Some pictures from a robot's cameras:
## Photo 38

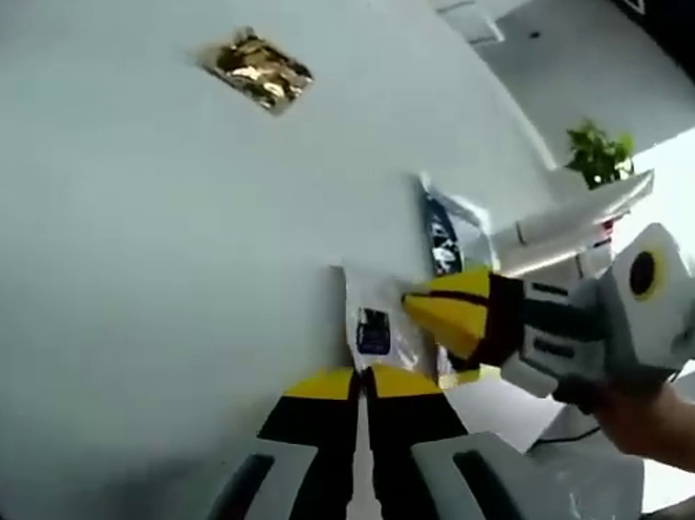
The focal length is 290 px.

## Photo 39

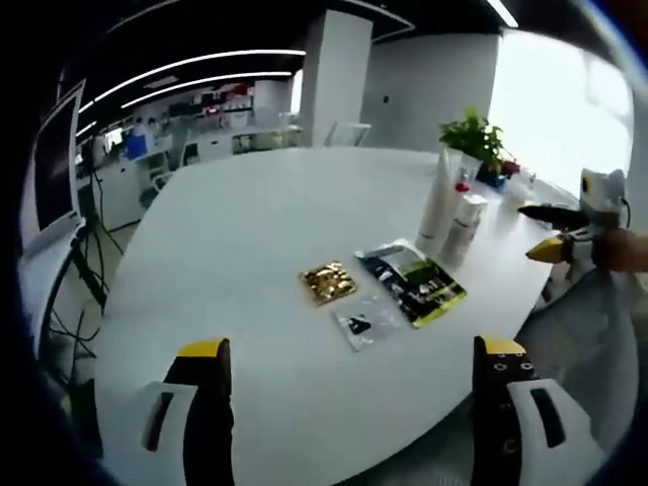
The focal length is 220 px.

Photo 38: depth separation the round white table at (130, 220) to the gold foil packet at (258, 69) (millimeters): 59
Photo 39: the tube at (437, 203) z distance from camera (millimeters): 321
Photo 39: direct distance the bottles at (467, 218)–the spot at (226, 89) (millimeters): 5343
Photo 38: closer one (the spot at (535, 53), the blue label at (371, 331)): blue label at (371, 331)
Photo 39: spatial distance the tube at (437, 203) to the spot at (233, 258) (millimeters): 345
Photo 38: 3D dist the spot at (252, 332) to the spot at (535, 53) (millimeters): 3345
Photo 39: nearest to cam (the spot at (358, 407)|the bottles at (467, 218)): spot at (358, 407)
